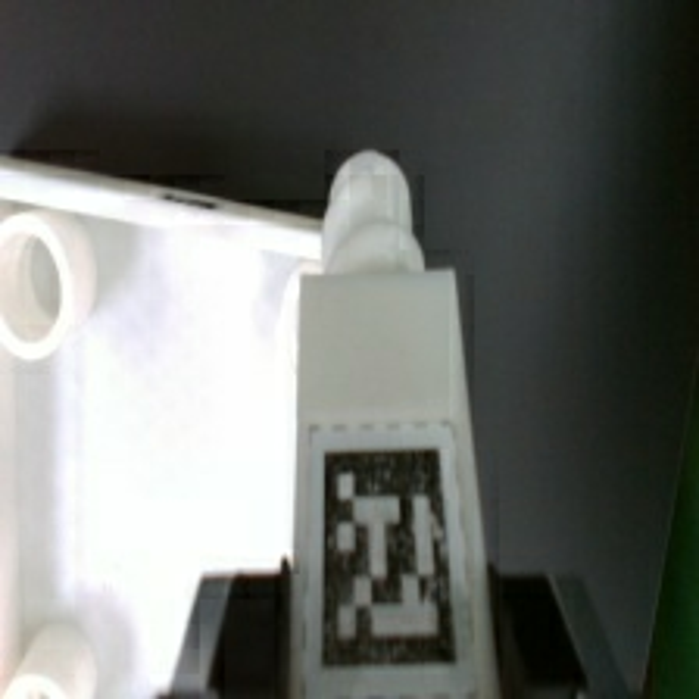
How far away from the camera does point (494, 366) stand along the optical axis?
0.794ft

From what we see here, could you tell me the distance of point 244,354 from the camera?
230 millimetres

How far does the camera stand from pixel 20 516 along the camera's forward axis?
0.750 feet

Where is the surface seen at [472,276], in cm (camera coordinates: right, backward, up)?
(5.7, -23.6, 1.8)

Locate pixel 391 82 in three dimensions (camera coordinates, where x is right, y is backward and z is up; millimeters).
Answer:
(17, -223, 67)

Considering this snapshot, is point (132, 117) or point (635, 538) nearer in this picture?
point (132, 117)

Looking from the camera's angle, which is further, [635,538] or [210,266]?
[635,538]

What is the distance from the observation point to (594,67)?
9.06 inches

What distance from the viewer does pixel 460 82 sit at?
0.226 meters

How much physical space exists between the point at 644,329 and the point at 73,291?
0.865 feet

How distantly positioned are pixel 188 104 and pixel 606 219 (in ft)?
0.646

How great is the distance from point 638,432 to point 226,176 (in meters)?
0.215

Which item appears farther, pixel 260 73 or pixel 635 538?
pixel 635 538

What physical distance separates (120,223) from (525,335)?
0.191m

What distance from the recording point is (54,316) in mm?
220

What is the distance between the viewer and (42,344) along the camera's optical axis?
205 mm

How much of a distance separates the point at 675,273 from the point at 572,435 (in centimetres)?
6.7

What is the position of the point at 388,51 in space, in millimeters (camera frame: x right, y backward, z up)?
(15, -221, 74)

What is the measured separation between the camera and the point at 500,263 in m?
0.237

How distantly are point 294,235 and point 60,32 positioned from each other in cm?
11.2

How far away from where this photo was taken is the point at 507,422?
24.6 centimetres
